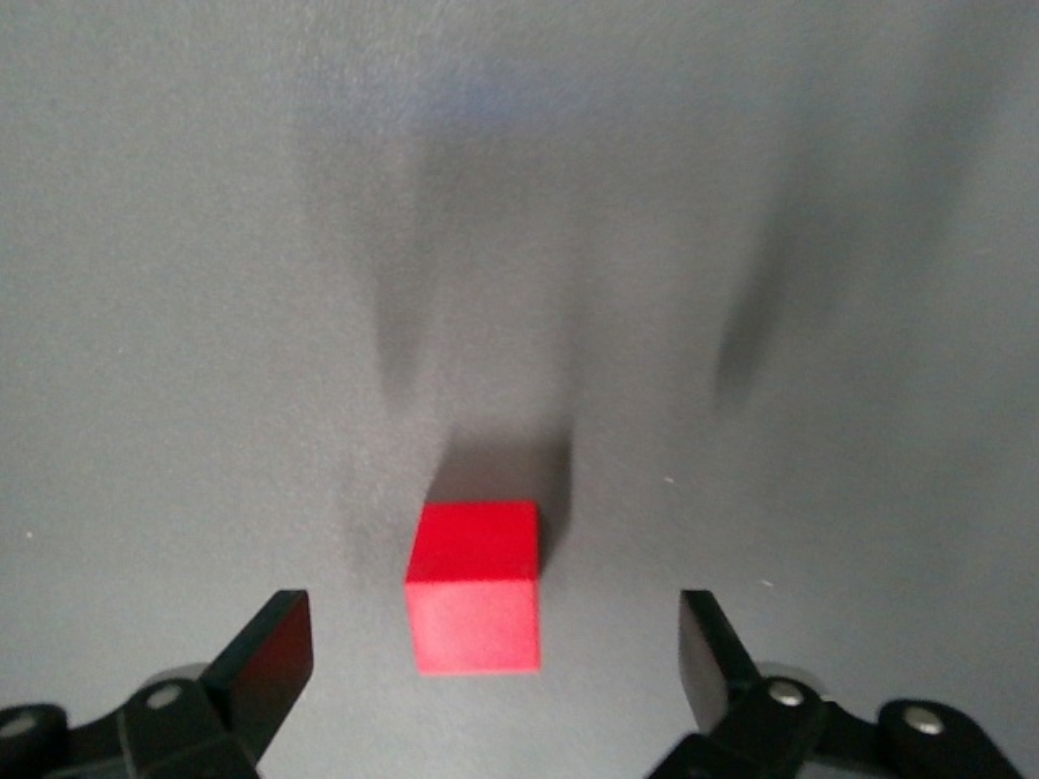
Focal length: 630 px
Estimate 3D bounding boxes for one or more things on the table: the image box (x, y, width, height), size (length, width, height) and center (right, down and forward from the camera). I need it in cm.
- red cube: [404, 501, 137, 174], [3.4, 3.3, 3.4], [-1.2, 5.5, 18.1] cm

